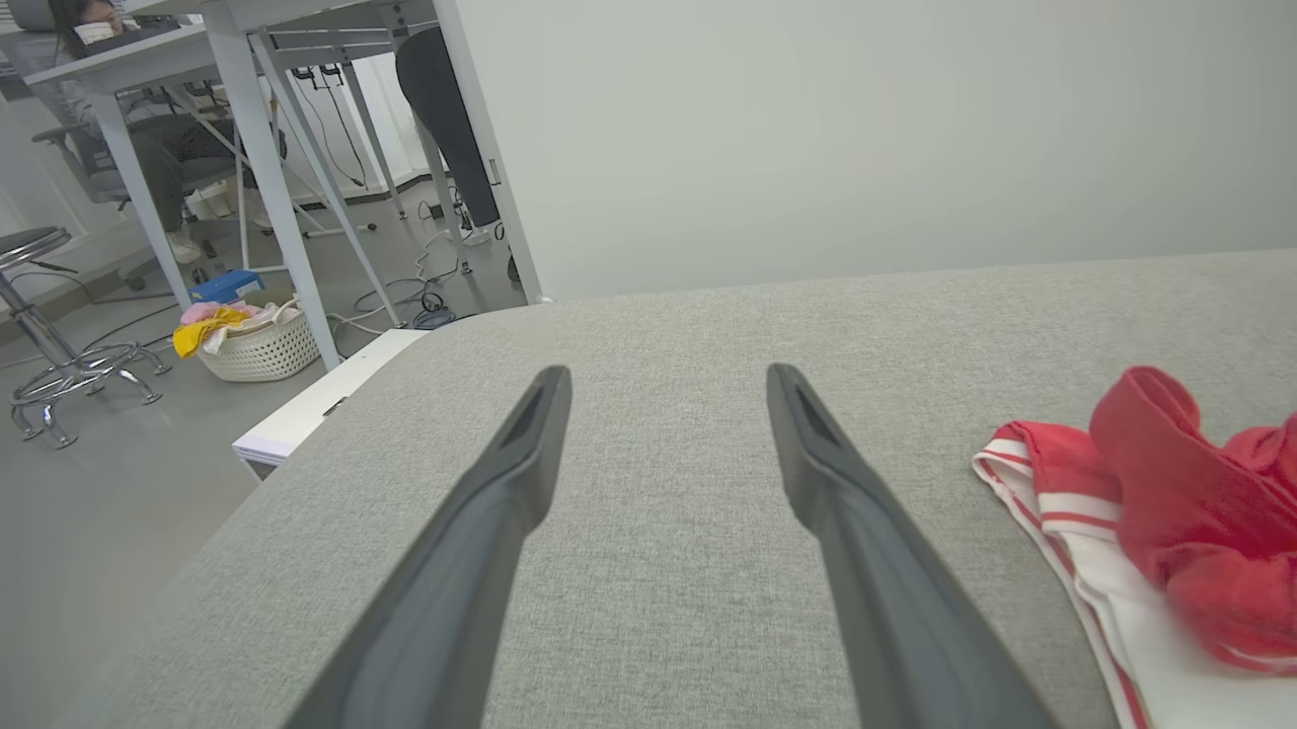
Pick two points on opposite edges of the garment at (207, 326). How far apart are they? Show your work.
Actual size ≈ 16.4 cm
Edges: (175, 348), (233, 309)
Size in the image = √((233 − 175)² + (348 − 309)²) = 70 px
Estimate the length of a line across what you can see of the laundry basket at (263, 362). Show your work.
Actual size ≈ 13.6 cm
Edges: (248, 331), (273, 380)
Size in the image = √((273 − 248)² + (380 − 331)²) = 55 px
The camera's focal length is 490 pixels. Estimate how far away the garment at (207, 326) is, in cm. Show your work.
Depth = focal length × actual size ÷ size in the image = 490 × 16.4 ÷ 70 = 114.8 cm
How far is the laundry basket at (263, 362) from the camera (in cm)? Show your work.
Depth = focal length × actual size ÷ size in the image = 490 × 13.6 ÷ 55 = 121.2 cm
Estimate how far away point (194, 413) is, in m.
1.24
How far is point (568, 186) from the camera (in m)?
0.68
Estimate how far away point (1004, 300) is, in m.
0.36
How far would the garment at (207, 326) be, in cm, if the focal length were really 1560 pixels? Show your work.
Depth = focal length × actual size ÷ size in the image = 1560 × 16.4 ÷ 70 = 365.5 cm
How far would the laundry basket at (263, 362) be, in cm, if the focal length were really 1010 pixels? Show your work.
Depth = focal length × actual size ÷ size in the image = 1010 × 13.6 ÷ 55 = 249.7 cm
